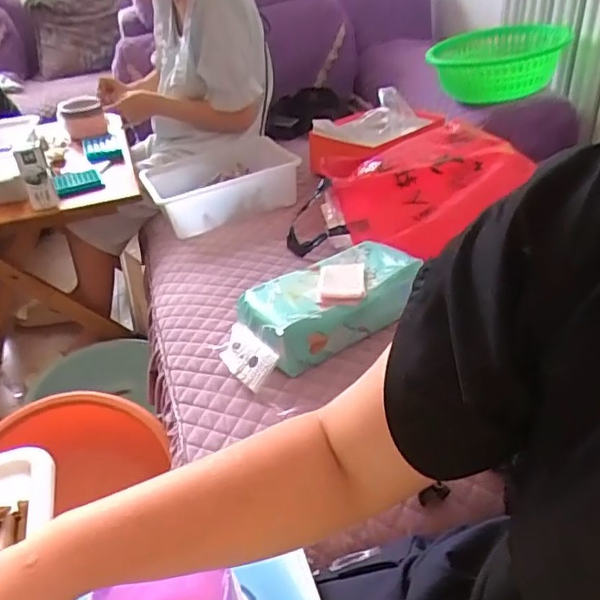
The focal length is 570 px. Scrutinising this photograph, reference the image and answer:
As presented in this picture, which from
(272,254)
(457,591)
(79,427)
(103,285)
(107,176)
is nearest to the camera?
(457,591)

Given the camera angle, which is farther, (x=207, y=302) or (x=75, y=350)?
(x=75, y=350)

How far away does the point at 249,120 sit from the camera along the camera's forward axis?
166.9 cm

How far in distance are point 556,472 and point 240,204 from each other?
3.681ft

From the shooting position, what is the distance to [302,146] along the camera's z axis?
1.829m

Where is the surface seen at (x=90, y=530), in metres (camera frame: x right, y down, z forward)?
(-0.127, 0.140, 0.336)

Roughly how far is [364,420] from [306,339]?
43.7 centimetres

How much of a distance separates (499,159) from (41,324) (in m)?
1.472

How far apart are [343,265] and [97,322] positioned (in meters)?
0.825

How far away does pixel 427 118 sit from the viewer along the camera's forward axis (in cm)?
162.1

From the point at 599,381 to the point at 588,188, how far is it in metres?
0.086

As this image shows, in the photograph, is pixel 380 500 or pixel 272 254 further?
pixel 272 254

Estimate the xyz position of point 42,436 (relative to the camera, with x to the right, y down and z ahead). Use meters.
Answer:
(-0.408, 0.216, 0.879)

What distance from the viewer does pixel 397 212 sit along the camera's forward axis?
1134mm

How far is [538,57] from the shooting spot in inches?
57.35

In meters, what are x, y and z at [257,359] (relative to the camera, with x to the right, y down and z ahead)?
(-0.062, 0.087, 0.823)

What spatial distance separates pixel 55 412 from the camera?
89.6 cm

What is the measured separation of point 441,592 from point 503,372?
27.0 centimetres

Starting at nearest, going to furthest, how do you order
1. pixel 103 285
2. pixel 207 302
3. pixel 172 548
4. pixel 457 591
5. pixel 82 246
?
pixel 172 548
pixel 457 591
pixel 207 302
pixel 82 246
pixel 103 285

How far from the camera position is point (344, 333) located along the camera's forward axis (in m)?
0.848

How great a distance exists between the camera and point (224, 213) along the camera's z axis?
1.293 m

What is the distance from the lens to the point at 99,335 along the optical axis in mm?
1508

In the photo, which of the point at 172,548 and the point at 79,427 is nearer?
the point at 172,548
